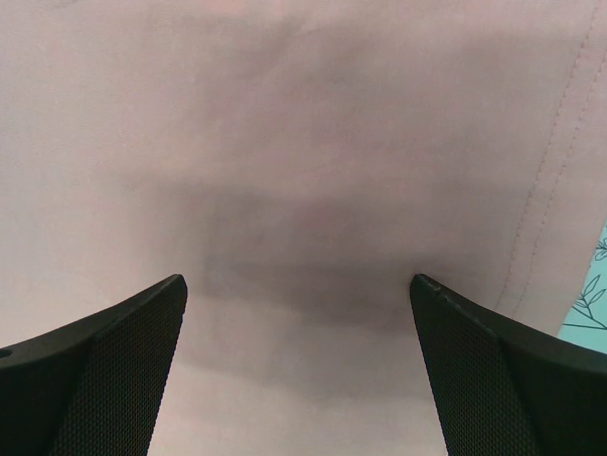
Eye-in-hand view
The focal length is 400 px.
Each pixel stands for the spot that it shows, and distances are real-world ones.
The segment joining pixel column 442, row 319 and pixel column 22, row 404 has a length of 4.0 inches.
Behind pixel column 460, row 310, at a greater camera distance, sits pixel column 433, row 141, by 1.2 inches.
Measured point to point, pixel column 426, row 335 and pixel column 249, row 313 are 3.0 inches apart.
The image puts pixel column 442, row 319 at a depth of 4.6 inches.
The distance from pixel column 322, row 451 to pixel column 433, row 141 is 5.9 inches.
